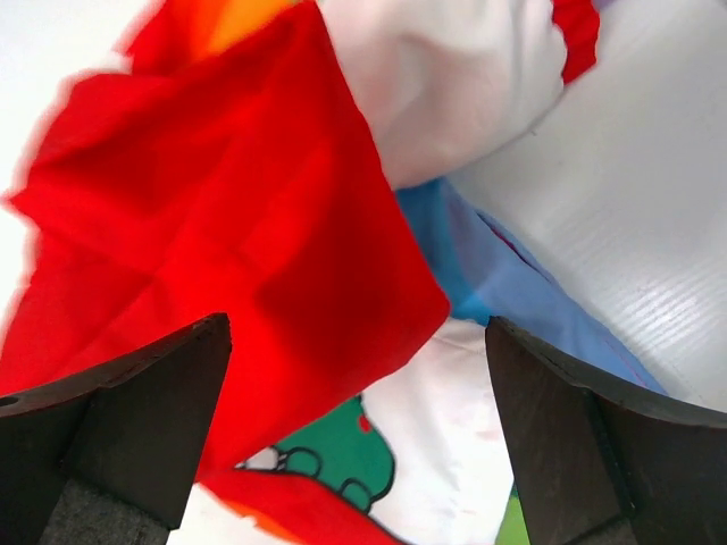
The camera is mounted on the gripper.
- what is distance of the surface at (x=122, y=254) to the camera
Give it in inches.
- around 7.9 in
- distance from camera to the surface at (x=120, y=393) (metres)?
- around 0.086 m
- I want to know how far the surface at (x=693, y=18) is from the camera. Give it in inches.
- around 8.0 in
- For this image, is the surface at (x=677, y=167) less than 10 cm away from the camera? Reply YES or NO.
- NO
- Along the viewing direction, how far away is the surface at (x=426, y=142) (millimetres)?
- around 217 mm
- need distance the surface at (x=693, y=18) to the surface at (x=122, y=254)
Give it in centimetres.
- around 28.3 cm
